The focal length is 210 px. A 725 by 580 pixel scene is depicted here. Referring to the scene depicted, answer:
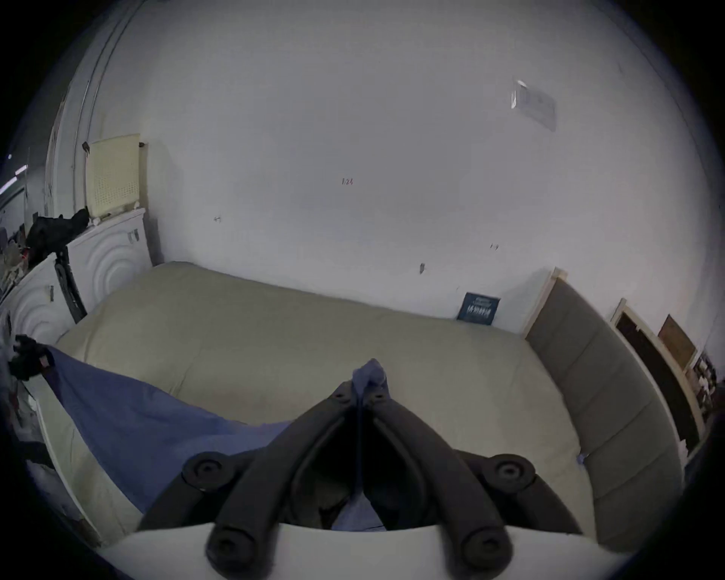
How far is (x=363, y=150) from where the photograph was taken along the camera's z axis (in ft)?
2.148

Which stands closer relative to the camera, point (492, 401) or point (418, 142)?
point (492, 401)

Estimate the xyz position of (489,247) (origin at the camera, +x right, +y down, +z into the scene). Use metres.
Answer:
(0.502, -0.170, 0.746)

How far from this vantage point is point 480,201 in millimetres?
672

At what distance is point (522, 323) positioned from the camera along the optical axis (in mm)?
848

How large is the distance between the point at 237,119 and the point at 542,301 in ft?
5.072

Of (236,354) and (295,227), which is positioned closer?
(236,354)

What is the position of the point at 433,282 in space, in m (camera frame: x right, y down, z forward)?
(0.292, -0.032, 0.851)

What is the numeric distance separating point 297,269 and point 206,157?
2.409 feet

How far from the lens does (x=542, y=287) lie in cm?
75.0

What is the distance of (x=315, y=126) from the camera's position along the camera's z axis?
624 mm

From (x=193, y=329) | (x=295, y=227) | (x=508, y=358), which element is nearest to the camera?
(x=193, y=329)

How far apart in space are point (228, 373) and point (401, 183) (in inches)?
31.92

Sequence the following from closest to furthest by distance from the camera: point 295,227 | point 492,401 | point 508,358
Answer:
1. point 492,401
2. point 508,358
3. point 295,227

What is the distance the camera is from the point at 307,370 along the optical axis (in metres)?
0.548

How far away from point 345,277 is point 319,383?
18.89 inches

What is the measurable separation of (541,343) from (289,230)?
1150 millimetres

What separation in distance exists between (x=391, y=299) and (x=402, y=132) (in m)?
0.659

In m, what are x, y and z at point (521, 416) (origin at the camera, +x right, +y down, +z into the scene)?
(0.455, 0.362, 0.433)

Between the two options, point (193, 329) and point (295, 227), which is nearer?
point (193, 329)

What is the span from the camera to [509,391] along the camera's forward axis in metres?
0.519

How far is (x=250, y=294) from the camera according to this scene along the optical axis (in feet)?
2.718

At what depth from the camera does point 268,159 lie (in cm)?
70.1
